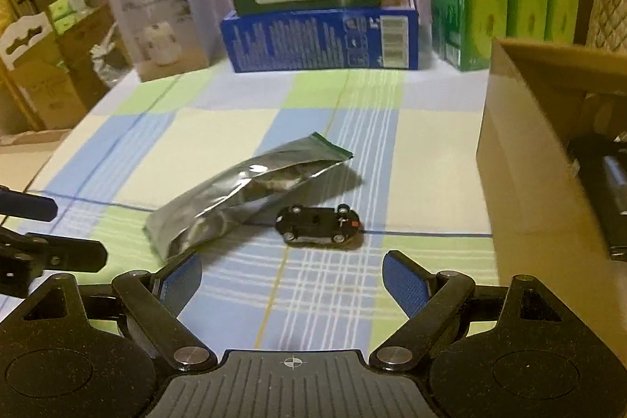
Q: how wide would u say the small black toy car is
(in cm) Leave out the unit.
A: 3.0
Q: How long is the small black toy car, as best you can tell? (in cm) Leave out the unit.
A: 7.0
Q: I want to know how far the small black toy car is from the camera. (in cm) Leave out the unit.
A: 27.0
